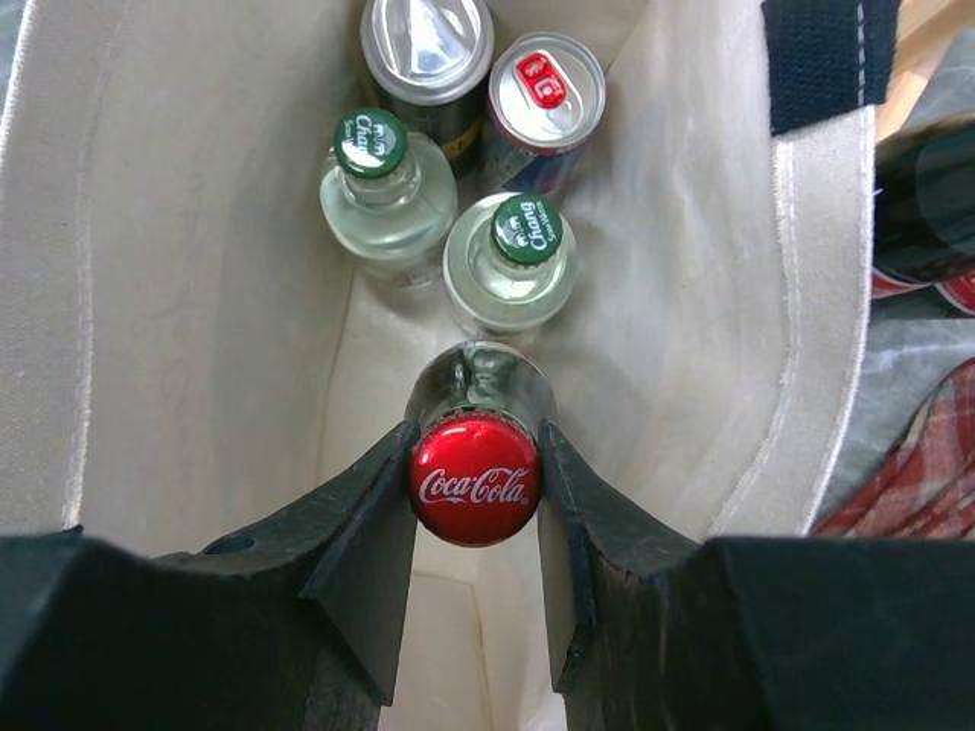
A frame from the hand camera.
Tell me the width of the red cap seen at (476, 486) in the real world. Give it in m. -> 0.026
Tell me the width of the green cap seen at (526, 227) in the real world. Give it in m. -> 0.027
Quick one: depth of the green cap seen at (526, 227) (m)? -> 0.223
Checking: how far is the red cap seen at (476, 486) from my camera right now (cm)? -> 12.1
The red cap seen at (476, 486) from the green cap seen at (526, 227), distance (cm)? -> 12.7
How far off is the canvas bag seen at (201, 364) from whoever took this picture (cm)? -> 21.2
